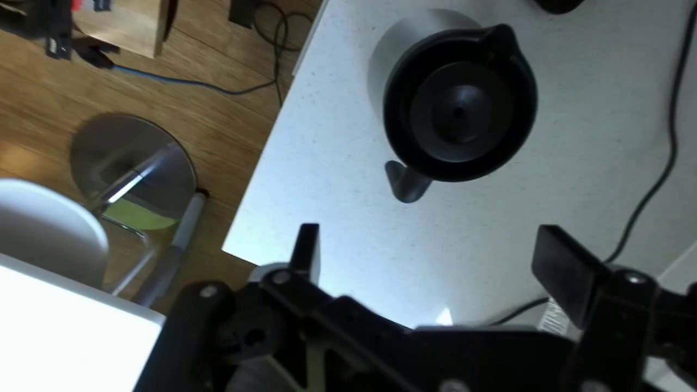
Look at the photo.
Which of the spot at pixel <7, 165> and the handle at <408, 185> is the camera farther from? the spot at pixel <7, 165>
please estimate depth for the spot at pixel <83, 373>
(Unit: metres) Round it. 0.79 m
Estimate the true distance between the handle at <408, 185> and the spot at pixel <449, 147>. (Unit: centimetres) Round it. 6 cm
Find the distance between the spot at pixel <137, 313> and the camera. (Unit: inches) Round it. 29 in
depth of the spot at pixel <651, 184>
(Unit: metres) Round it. 0.56 m
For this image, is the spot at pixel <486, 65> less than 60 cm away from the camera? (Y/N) Y
